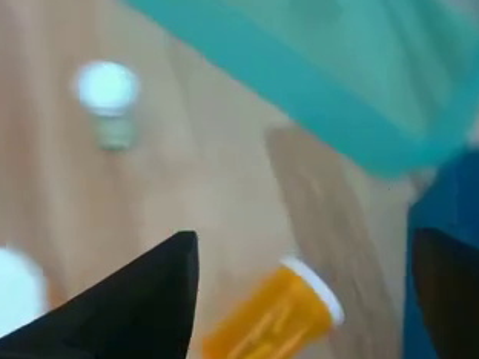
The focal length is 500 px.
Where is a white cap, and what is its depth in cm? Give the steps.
Location: (106, 82)
Endpoints: (75, 88), (138, 88)
Size in the image = 138 − 75 = 63 px
True size ≈ 3.1 cm
Depth = focal length × true size ÷ size in the image = 500 × 3.1 ÷ 63 = 24.6 cm
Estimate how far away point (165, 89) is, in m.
0.326
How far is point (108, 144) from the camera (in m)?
0.301
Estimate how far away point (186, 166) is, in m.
0.310
